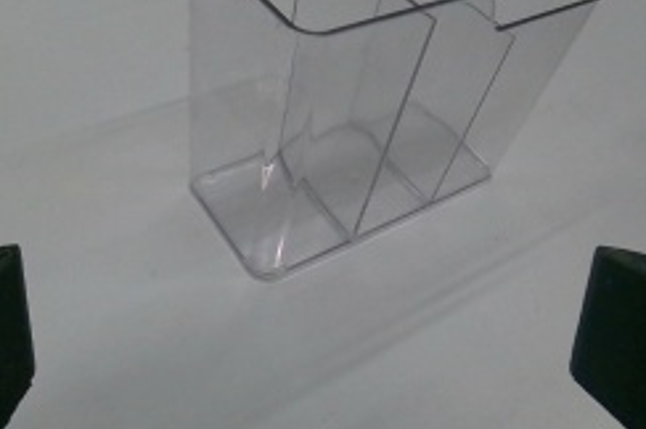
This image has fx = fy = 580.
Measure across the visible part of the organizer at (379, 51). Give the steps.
True size ≈ 12.8 cm
Opposite edges: (191, 111), (528, 111)
Apparent size = 528 − 191 = 337 px
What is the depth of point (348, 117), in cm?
16.0
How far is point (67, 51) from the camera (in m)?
0.278
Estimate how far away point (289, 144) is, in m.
0.158
